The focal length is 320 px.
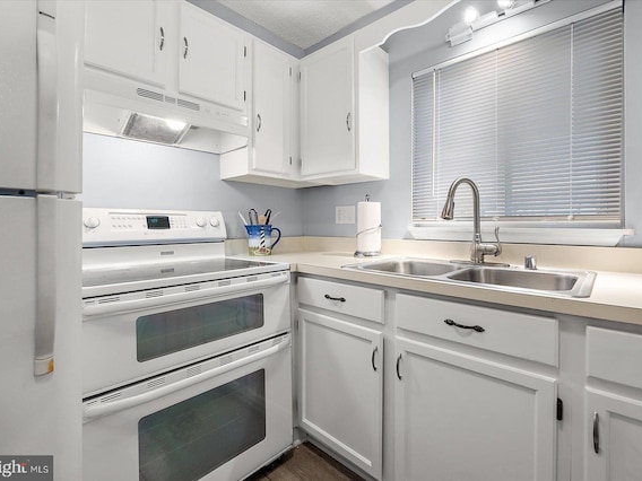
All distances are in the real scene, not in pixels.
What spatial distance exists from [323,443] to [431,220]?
132 cm

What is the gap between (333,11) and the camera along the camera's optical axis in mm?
2045

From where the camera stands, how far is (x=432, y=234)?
1.85 metres

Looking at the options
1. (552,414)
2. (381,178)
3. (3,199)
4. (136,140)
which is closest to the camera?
(3,199)

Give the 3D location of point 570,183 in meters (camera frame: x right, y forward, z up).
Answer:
(1.12, 1.40, 0.26)

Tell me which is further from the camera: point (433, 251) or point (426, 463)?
point (433, 251)

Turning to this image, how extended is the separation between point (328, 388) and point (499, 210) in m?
1.24

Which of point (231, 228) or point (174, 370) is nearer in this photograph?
point (174, 370)

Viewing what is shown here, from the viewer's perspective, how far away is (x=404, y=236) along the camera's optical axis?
1.99 meters

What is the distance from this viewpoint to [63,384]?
0.76m

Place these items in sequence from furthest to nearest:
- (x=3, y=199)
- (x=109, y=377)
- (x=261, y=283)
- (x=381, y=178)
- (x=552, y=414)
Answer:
(x=381, y=178) > (x=261, y=283) > (x=109, y=377) > (x=552, y=414) > (x=3, y=199)

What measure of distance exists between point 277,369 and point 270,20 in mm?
2138

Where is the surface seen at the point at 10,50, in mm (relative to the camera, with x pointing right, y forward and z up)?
(-618, 679, 381)

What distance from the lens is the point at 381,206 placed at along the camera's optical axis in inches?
82.7

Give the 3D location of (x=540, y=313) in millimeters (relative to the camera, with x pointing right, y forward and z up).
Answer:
(639, 906, -212)

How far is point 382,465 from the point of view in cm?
133

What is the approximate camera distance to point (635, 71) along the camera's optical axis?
1220 mm

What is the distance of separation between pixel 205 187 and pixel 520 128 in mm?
1759

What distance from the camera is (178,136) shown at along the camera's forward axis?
5.77 ft

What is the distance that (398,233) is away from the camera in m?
2.02

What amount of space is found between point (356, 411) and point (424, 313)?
23.0 inches

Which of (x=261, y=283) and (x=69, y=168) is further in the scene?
(x=261, y=283)

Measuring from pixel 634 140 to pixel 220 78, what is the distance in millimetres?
1896
